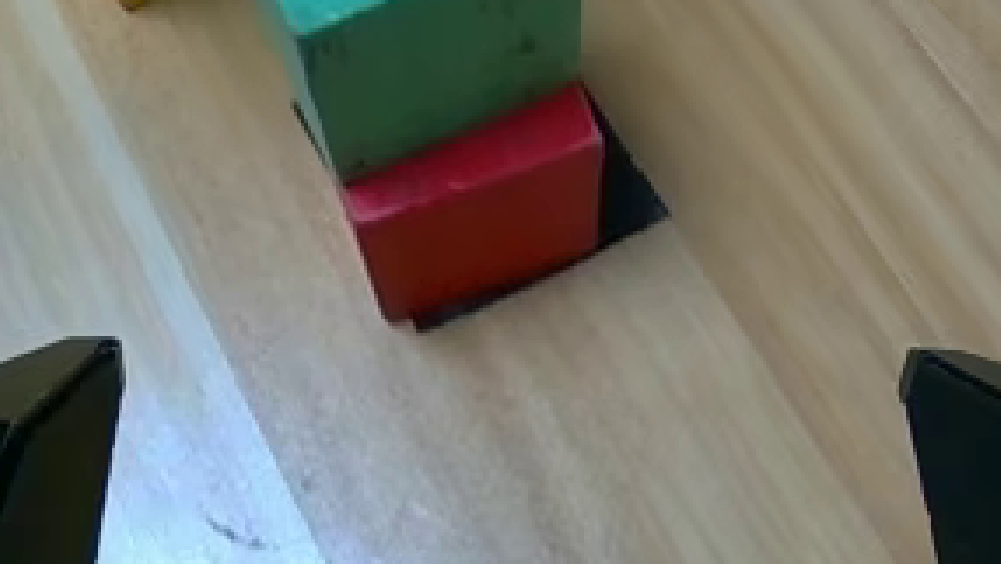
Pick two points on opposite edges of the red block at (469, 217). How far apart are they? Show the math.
Physical size ≈ 4.1 cm
Edge pixels: (366, 262), (604, 160)
Size in the image = √((604 - 366)² + (262 - 160)²) = 259 px
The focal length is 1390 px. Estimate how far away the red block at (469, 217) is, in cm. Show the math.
Depth = focal length · physical size / size in the image = 1390 · 4.1 / 259 = 22.0 cm
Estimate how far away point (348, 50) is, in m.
0.19
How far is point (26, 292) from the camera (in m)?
0.26
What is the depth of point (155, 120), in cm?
27.0
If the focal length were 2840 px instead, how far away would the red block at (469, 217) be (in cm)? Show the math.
Depth = focal length · physical size / size in the image = 2840 · 4.1 / 259 = 45.0 cm
